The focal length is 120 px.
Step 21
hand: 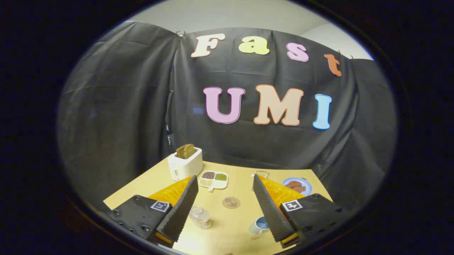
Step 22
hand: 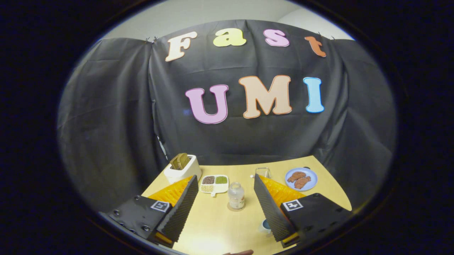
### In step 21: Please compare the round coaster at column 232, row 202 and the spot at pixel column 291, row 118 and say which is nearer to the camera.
The round coaster at column 232, row 202.

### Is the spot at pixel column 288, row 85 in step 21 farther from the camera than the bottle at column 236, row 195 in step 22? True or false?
True.

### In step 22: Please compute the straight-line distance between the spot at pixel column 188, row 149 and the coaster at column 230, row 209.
About 24.9 in.

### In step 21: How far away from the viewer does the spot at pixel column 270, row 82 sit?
About 27.6 in.

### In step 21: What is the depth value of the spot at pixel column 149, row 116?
About 30.6 in.

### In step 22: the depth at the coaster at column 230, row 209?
About 16.4 in.

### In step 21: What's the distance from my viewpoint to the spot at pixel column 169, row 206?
About 2.5 in.

